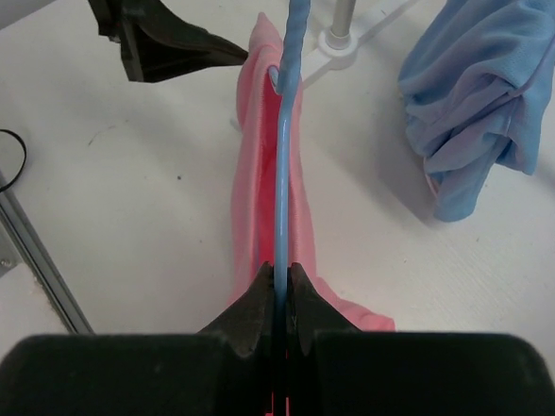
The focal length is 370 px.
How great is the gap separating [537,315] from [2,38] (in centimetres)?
81.7

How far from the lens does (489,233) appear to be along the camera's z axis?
1.447ft

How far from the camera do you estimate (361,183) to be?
18.40 inches

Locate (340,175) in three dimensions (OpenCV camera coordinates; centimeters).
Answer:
(8.0, -4.1, 47.2)

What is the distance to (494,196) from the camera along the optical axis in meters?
0.456

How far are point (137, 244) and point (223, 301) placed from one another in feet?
0.416

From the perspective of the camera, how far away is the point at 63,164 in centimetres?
49.0

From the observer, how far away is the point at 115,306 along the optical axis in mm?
427

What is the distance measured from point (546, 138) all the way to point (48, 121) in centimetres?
67.3

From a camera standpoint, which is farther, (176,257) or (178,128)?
(178,128)

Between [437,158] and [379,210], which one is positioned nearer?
[437,158]

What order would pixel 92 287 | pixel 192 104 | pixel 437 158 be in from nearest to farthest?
1. pixel 437 158
2. pixel 92 287
3. pixel 192 104

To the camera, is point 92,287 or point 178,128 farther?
point 178,128

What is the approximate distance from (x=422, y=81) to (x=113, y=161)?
383 mm

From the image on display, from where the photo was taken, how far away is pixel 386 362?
0.032 meters

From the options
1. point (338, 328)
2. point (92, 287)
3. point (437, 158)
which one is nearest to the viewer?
point (338, 328)

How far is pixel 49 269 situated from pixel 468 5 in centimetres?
50.5

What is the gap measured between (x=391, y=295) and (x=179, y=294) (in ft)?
0.798

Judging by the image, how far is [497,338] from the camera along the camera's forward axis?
34mm

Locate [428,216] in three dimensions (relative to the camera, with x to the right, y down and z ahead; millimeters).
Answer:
(186, 10, 451)

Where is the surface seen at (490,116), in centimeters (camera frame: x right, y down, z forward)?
(13.6, -5.9, 23.4)

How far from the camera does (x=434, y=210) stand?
41.4 centimetres

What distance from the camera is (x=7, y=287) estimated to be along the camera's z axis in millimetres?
431
